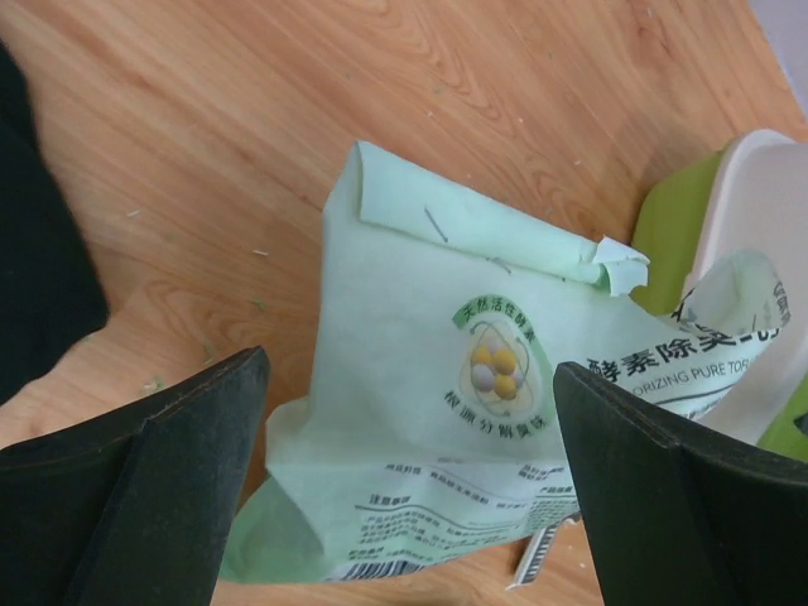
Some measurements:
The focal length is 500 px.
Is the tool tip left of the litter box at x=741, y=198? yes
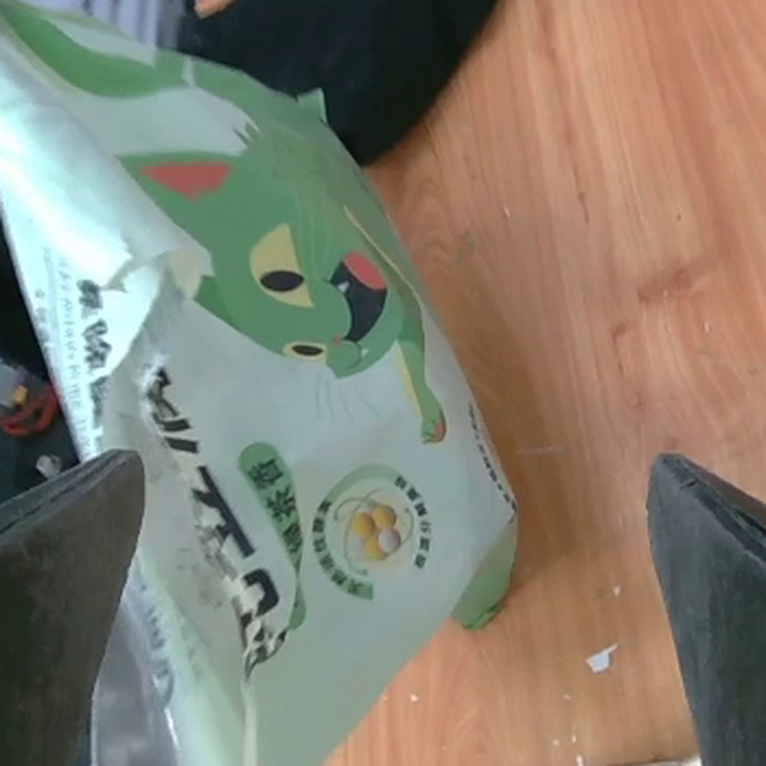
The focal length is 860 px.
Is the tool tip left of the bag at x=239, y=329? no
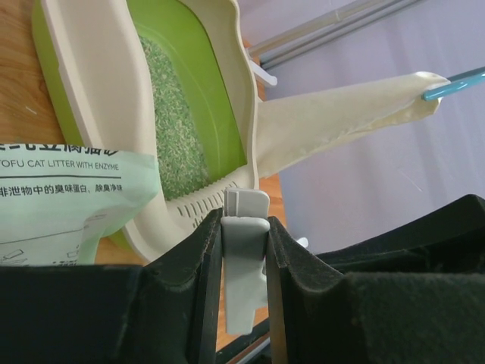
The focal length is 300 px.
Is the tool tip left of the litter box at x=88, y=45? no
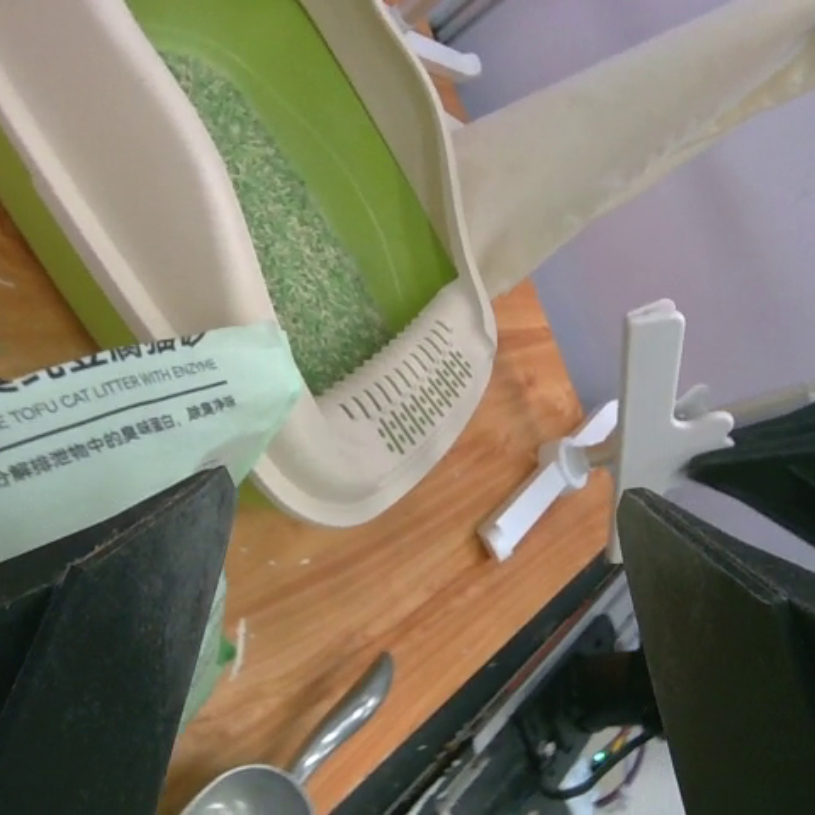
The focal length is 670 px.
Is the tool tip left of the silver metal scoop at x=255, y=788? no
